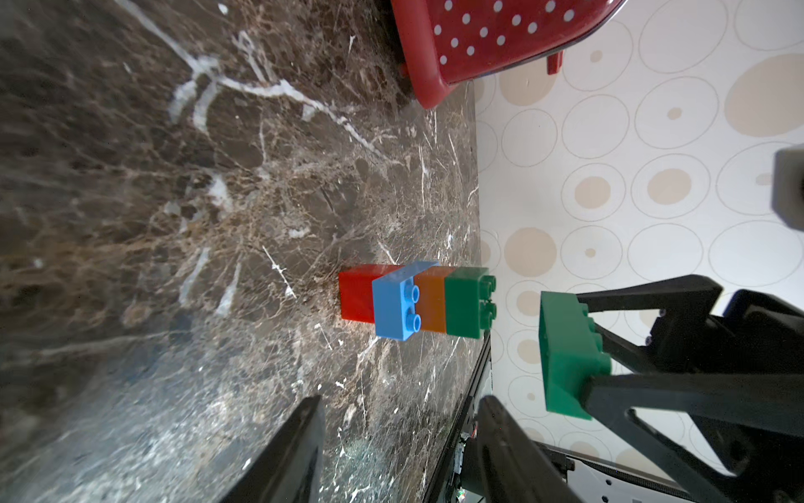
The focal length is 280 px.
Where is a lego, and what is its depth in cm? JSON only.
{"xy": [570, 343], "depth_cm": 13.0}
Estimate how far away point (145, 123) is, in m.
0.102
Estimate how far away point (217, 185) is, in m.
0.124
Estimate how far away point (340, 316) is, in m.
0.198
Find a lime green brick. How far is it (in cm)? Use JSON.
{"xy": [470, 285], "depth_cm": 15.3}
